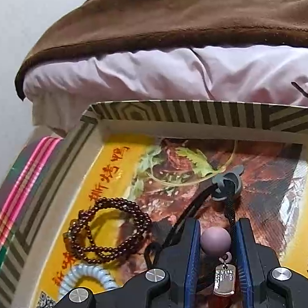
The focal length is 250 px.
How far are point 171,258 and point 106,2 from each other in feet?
2.17

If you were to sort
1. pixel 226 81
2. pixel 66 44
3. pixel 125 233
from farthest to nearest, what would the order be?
pixel 66 44 > pixel 226 81 > pixel 125 233

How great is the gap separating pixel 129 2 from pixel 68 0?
98.9 cm

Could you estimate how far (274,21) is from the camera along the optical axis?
0.33 meters

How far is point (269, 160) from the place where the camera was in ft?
0.48

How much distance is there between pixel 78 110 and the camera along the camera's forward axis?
0.53 meters

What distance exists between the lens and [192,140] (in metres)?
0.18

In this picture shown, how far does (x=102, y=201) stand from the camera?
0.559ft

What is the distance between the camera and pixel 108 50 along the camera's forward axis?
0.46 meters

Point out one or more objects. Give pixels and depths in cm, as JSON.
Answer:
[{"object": "mauve bead", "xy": [215, 241], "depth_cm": 11.5}]

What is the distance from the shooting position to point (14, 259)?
6.37 inches

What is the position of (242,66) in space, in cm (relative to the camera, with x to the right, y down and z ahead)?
(11.1, -11.7, 30.2)

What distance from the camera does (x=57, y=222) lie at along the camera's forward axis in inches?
7.69

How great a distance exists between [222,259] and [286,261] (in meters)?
0.03

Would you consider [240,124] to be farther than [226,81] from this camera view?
No

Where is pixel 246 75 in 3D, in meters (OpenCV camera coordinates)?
(0.115, -0.103, 0.297)

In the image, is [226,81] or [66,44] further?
[66,44]

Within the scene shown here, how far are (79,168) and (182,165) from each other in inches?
3.70
